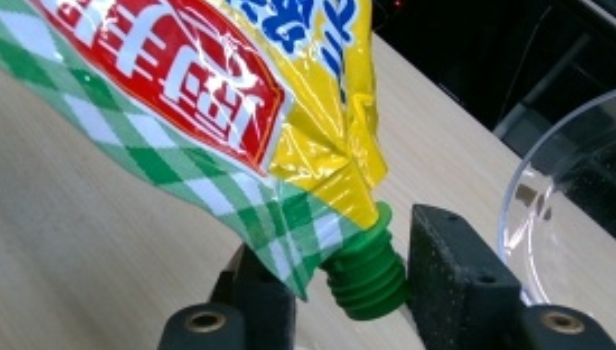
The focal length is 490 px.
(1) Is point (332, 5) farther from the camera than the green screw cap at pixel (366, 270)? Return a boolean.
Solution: false
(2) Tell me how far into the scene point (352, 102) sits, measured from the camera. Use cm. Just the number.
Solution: 10.3
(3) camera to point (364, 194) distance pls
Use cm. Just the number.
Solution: 9.9
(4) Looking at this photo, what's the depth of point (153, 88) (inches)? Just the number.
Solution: 2.9
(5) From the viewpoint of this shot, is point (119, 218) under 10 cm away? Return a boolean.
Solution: false
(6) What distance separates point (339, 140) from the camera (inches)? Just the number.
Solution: 3.7
